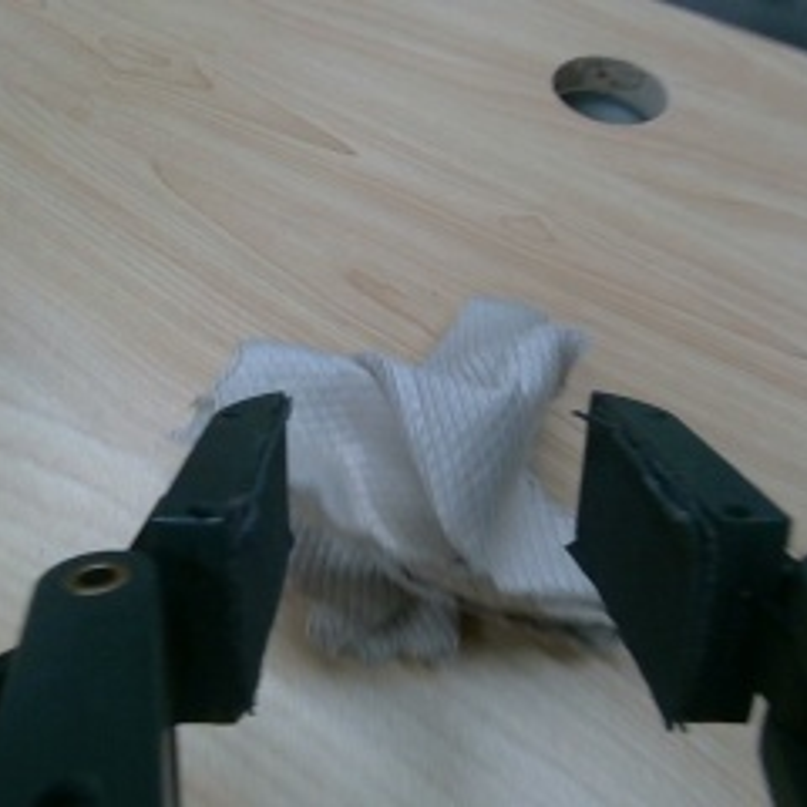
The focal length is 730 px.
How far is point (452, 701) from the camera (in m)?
0.168
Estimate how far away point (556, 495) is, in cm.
19.7
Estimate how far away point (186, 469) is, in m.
0.083
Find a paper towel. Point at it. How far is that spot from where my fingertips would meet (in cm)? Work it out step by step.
Where the fingertips would meet: pixel (433, 445), depth ≈ 11.2 cm
Paper towel: pixel (432, 529), depth ≈ 15.7 cm
Forward = object depth - fingertip depth = 15.7 - 11.2 = 4.5 cm
Right of the fingertips ≈ 0.3 cm
Down from the fingertips ≈ 2.1 cm
Total distance = √(forward² + right² + down²) = √(4.5² + 0.3² + 2.1²) = 5.0 cm
